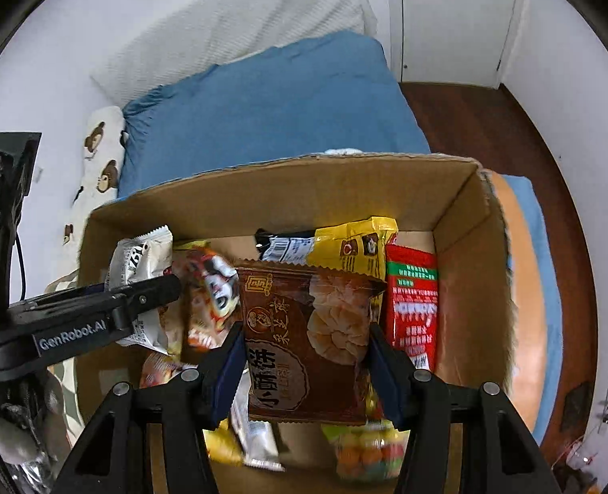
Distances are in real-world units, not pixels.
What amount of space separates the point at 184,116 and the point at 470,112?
1582 millimetres

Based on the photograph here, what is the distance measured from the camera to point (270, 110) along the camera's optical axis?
76.0 cm

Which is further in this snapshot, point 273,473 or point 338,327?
point 273,473

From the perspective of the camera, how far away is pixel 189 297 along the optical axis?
207mm

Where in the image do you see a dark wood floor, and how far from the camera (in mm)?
[479, 123], 1080 mm

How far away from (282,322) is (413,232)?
0.150m

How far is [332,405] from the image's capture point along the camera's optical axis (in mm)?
101

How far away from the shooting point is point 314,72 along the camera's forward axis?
2.538 feet

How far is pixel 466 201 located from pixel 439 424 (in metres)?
0.124

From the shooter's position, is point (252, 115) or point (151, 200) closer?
point (151, 200)

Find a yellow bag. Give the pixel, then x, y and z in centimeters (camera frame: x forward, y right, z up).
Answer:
(355, 243), at (18.5, 3.9, 0.3)

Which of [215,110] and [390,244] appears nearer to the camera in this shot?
[390,244]

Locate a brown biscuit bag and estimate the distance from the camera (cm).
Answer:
(307,343), 10.1 cm

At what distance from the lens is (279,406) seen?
10.4 centimetres

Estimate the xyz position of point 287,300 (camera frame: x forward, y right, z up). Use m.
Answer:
(0.103, -0.007, -0.022)

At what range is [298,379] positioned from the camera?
0.102 meters

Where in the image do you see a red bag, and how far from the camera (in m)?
[411,295], 0.168 m

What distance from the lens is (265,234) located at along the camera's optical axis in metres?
0.219

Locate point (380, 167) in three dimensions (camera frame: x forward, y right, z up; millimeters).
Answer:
(122, 41, 43)

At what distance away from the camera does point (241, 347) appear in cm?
9.9

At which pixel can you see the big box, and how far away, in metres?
[267,191], 0.153 metres

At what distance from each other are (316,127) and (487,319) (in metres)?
0.718
